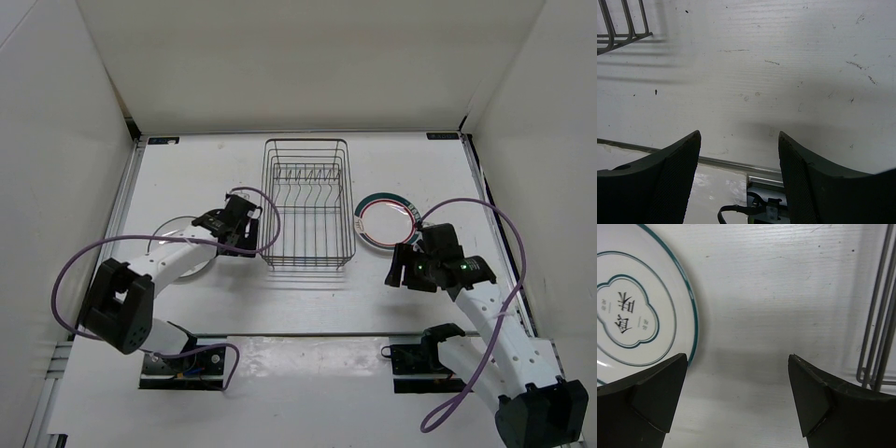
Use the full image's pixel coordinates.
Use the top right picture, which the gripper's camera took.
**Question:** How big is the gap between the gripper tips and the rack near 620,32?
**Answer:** 21.8 cm

